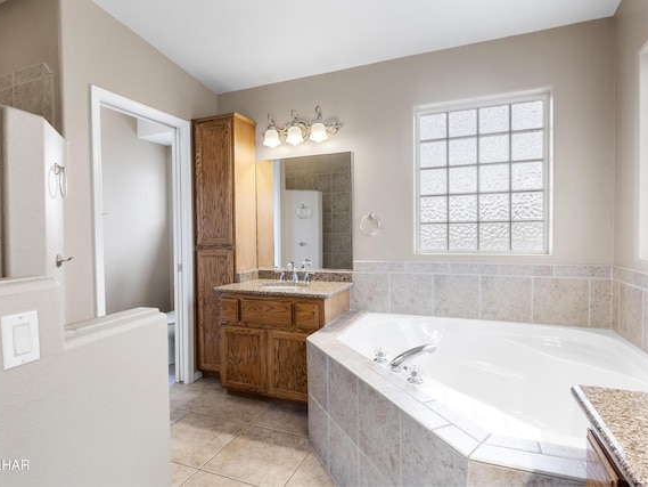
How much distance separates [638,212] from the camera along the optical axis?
206cm

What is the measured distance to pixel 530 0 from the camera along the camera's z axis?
7.25 ft

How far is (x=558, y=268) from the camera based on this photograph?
2480 millimetres

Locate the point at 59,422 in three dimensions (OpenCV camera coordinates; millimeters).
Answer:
(-694, 469, 938)

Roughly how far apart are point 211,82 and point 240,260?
1.60 metres

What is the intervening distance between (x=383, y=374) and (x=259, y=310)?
121 centimetres

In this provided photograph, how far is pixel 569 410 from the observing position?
6.34ft

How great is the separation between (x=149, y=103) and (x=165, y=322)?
2.03m

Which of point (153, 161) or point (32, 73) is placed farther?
point (153, 161)

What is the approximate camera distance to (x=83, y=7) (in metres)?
2.17

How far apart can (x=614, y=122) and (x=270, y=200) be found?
2529 millimetres

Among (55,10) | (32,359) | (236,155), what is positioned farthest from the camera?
(236,155)

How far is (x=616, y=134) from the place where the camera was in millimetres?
2332

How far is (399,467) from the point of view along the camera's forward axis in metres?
1.40

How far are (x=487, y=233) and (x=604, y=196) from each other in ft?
2.33

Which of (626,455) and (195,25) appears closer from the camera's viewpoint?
(626,455)

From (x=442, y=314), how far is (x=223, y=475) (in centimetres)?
177

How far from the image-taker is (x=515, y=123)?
2628mm

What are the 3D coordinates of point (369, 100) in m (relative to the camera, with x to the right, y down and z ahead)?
(0.36, -1.12, 2.89)

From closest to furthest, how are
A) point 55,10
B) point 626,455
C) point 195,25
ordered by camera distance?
point 626,455 → point 55,10 → point 195,25

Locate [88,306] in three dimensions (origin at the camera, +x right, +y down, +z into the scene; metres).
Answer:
(-1.45, 0.39, 2.20)

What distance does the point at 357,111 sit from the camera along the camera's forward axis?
2933 millimetres
